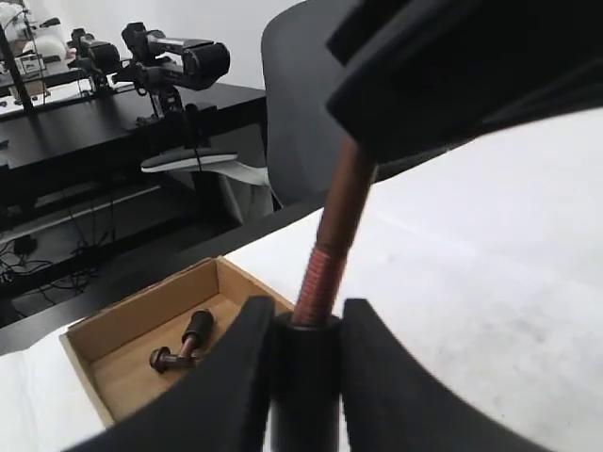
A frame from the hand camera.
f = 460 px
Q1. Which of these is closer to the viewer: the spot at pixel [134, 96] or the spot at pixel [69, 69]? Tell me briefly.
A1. That's the spot at pixel [134, 96].

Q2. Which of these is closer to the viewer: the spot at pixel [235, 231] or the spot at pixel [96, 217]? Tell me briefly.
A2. That's the spot at pixel [235, 231].

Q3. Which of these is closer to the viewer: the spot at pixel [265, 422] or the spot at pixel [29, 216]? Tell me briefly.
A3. That's the spot at pixel [265, 422].

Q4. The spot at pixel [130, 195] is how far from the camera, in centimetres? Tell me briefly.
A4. Depth: 277cm.

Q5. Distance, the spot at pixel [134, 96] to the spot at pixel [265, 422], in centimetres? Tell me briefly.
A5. Roughly 185cm.

